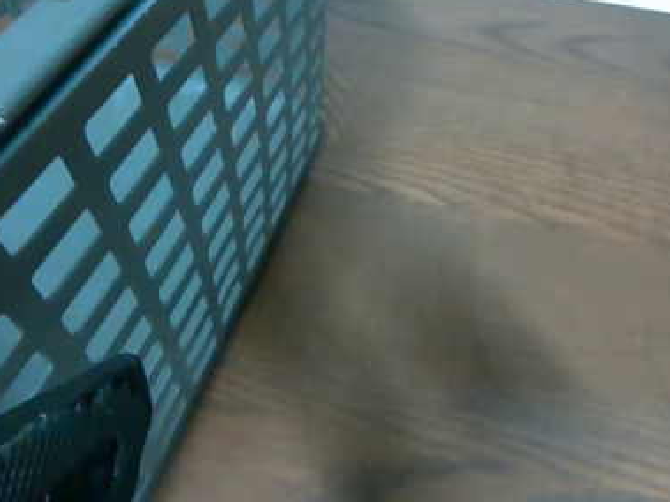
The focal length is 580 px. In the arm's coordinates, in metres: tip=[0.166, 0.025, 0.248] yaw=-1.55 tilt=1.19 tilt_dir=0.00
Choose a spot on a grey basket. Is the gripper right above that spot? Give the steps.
Grey basket: at (69, 195)
Spot straight below the gripper: below the picture
Gap right in the picture ≈ -0.092 m
Gap up in the picture ≈ 0.063 m
Picture right, in the arm's axes = (cos(yaw), sin(yaw)) = (cos(-1.55), sin(-1.55)) = (0.021, -1.000)
Picture up, in the arm's axes = (-sin(yaw), cos(yaw)) = (1.000, 0.021)
Move = gap right × picture right + gap up × picture up = -0.092 × (0.021, -1.000) + 0.063 × (1.000, 0.021) = (0.061, 0.093) m
Target = tip + move = (0.166, 0.025) + (0.061, 0.093) = (0.227, 0.118) m
Length of the move = √(0.061² + 0.093²) = 0.111 m
Lined up (within 0.02 m)? 0.111 ≥ 0.02, so no
